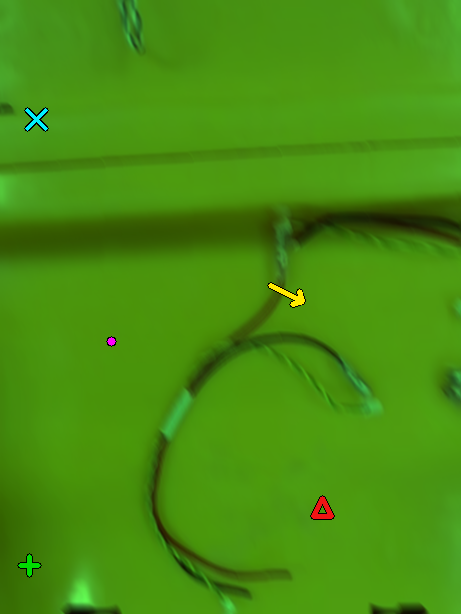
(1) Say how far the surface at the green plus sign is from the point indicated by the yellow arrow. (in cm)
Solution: 18.2 centimeters
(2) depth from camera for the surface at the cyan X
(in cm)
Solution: 16.5 centimeters
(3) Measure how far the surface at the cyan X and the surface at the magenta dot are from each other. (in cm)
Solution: 10.1 centimeters
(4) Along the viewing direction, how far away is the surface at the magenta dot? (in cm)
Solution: 23.8 centimeters
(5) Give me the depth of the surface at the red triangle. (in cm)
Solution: 24.9 centimeters
